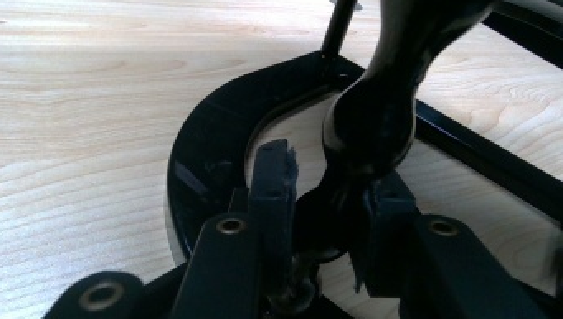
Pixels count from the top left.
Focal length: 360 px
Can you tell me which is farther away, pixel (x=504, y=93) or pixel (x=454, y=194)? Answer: pixel (x=504, y=93)
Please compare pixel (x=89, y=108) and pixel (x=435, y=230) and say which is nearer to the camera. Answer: pixel (x=435, y=230)
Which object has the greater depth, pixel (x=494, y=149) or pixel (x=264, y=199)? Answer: pixel (x=494, y=149)
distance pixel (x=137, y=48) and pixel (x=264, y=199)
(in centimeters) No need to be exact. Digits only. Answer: 24
